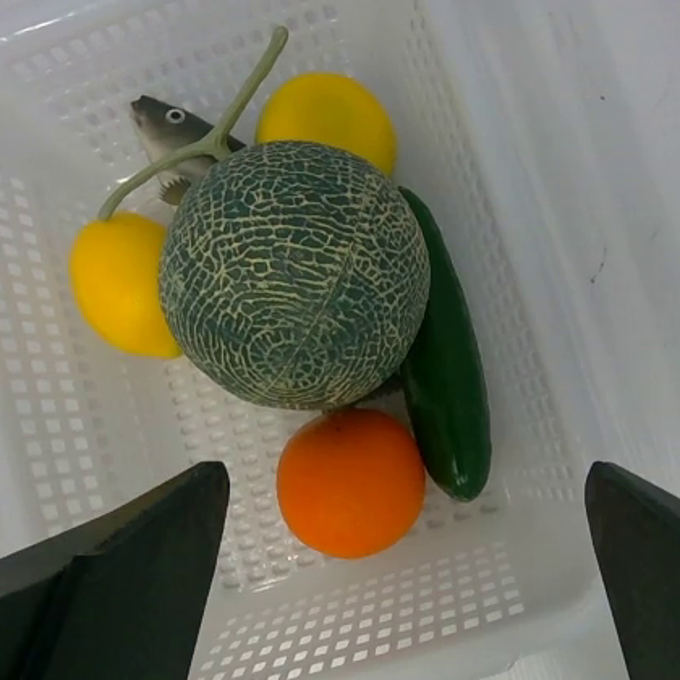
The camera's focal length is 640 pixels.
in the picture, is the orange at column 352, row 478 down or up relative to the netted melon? down
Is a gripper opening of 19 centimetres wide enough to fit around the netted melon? Yep
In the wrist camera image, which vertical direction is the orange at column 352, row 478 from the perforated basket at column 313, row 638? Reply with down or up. up
